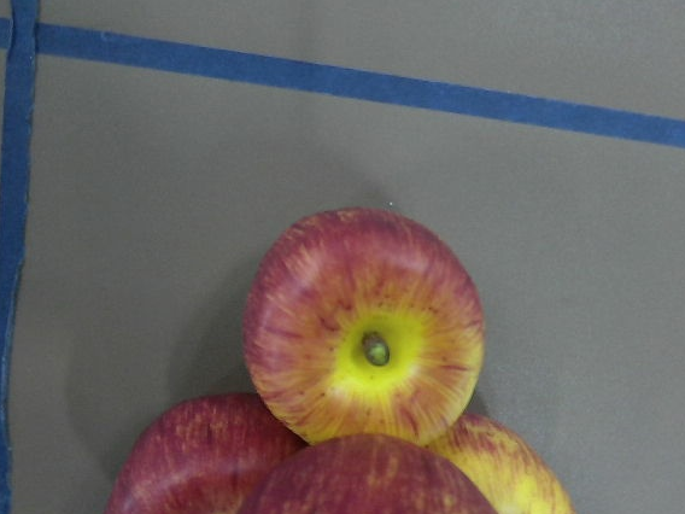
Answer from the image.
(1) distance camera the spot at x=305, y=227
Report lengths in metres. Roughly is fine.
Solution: ~0.15m
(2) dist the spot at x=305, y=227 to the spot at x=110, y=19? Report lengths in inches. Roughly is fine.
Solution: ~4in
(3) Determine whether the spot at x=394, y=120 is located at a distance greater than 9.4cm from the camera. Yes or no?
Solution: yes
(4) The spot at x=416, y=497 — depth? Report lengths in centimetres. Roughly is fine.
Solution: ~12cm
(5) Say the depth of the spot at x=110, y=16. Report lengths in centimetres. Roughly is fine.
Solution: ~18cm
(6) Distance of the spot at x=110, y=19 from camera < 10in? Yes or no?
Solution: yes
